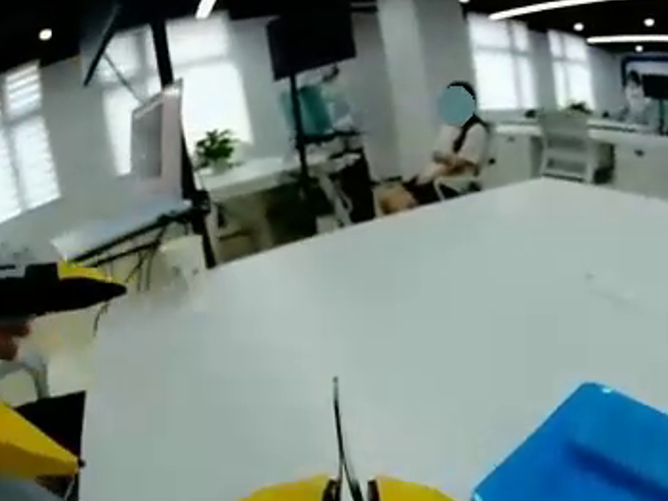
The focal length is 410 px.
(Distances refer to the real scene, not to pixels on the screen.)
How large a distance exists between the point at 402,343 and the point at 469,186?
2.028 metres

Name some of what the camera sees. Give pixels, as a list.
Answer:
- tweezers (339, 463)

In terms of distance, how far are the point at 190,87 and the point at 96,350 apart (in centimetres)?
417.0

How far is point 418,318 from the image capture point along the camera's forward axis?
432 mm

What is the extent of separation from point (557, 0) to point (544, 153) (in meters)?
2.865

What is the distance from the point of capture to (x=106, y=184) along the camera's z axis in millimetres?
3868

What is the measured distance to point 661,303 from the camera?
35.4 cm

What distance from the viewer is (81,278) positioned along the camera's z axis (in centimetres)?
21.6

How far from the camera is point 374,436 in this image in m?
0.275

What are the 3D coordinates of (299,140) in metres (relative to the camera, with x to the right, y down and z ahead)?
(-0.161, -0.513, 1.836)

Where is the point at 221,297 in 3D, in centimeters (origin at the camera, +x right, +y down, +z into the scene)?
(-16.6, 6.7, 57.8)

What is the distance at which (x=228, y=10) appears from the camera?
12.860ft

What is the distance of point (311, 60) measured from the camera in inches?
69.44

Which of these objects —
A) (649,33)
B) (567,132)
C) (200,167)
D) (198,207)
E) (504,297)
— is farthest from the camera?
(649,33)

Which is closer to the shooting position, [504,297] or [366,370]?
[366,370]

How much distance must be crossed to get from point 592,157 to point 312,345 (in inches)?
107.61

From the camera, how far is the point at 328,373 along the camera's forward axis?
1.183 feet

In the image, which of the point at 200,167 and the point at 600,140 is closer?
the point at 600,140
